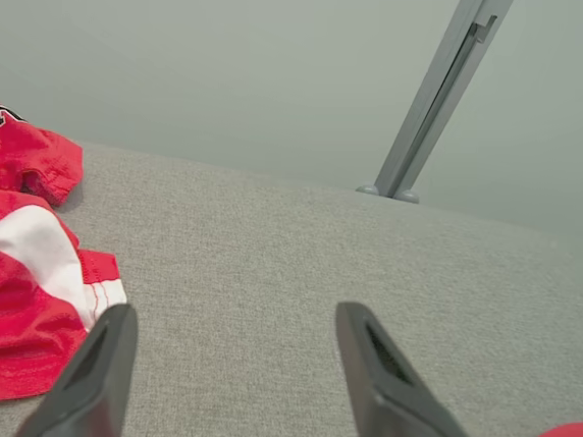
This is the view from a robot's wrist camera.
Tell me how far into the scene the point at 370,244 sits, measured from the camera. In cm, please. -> about 38 cm
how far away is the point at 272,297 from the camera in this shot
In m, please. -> about 0.29 m
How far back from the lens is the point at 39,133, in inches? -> about 12 in
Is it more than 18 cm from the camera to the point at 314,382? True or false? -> true
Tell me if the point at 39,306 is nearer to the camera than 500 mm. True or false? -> true
